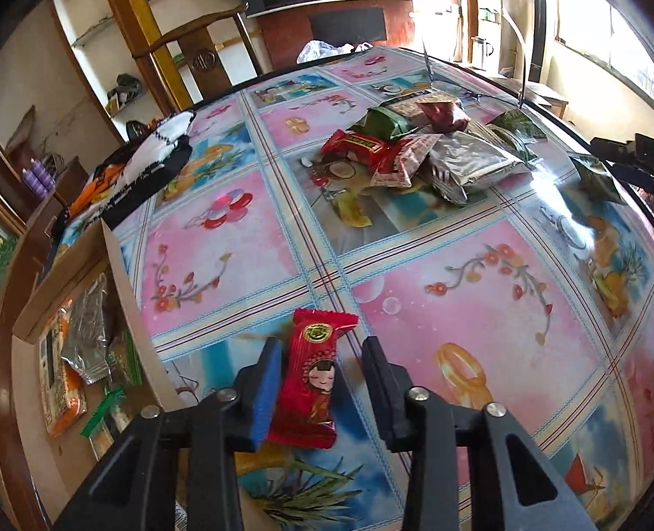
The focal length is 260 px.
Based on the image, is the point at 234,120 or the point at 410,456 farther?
the point at 234,120

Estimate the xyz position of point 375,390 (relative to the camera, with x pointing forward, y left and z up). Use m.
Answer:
(0.090, -0.019, -0.047)

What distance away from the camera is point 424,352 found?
12.1cm

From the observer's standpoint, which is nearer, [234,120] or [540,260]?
[540,260]

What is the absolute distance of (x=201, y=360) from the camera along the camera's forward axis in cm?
13.8

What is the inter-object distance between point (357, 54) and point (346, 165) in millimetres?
426

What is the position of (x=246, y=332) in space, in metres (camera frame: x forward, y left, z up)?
(0.144, 0.047, -0.039)

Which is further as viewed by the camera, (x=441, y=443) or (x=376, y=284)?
(x=376, y=284)

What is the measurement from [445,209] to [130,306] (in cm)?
23.0

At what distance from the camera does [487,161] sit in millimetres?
157

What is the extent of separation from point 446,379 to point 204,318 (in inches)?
5.78

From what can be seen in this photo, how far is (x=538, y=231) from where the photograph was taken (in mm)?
147

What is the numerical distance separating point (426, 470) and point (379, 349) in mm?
61

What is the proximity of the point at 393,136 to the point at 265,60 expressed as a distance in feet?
4.82

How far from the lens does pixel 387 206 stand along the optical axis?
0.18 m

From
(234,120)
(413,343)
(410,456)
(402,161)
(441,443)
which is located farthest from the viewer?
(234,120)

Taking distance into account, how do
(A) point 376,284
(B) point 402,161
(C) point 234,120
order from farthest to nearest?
(C) point 234,120
(B) point 402,161
(A) point 376,284

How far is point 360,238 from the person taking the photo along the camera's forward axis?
16.6cm

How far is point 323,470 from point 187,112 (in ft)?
1.47

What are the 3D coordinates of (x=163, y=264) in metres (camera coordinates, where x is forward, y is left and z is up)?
(0.188, 0.136, 0.002)

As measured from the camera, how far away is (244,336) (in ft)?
0.47

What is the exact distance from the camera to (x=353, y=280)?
0.15 m

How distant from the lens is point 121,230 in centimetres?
23.6
